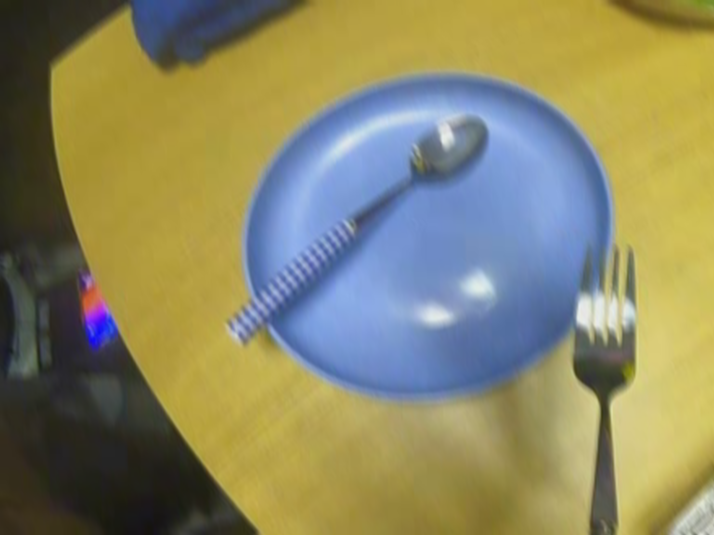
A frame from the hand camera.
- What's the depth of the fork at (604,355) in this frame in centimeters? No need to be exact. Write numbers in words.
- Fifteen centimetres
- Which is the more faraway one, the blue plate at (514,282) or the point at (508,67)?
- The point at (508,67)
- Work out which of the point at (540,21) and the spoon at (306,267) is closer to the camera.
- The spoon at (306,267)
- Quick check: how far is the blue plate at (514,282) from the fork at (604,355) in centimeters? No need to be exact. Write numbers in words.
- Thirteen centimetres
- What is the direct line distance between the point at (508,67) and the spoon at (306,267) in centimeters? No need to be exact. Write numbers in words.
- Twenty centimetres
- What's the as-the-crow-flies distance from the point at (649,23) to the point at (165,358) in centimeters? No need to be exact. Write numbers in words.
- Forty-three centimetres
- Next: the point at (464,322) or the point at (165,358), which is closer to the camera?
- The point at (464,322)
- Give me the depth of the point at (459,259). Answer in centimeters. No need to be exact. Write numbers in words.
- Thirty centimetres
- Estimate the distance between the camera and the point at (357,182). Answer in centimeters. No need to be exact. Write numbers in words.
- Thirty-three centimetres
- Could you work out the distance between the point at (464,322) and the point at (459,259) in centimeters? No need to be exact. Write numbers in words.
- Four centimetres
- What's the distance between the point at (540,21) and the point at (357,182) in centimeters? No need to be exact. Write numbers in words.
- Nineteen centimetres
